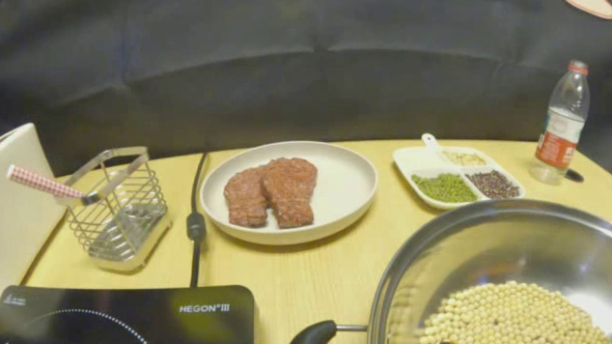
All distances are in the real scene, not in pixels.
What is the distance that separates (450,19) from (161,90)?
491 mm

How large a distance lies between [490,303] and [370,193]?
0.183 metres

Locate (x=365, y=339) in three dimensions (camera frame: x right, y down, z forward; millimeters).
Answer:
(41, 142, 196)

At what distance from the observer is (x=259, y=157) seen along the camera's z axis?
46.7 centimetres

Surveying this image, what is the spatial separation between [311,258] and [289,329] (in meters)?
0.091

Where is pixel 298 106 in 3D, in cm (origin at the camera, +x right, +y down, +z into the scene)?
(-1.5, -12.4, 50.7)

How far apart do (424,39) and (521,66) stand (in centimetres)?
21.0

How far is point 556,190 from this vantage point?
36.5cm

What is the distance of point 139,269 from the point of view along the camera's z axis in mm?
289

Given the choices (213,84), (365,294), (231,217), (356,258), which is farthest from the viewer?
(213,84)

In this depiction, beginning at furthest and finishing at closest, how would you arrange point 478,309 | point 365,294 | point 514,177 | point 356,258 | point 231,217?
point 514,177, point 231,217, point 356,258, point 365,294, point 478,309

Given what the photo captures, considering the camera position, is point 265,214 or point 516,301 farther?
point 265,214

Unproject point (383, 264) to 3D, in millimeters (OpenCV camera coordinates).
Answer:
(72, 98, 272)

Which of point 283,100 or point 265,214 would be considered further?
point 283,100

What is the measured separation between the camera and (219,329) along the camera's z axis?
15.7 centimetres

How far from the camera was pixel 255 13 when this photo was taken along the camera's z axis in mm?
417

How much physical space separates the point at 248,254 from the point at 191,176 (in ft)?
0.732

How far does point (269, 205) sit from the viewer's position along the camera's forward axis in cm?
36.8

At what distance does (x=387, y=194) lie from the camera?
383mm

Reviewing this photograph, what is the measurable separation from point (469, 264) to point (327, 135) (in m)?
0.376

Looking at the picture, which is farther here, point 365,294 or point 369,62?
point 369,62

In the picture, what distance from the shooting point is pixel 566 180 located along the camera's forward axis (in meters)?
0.393

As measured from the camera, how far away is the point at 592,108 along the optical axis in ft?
1.540
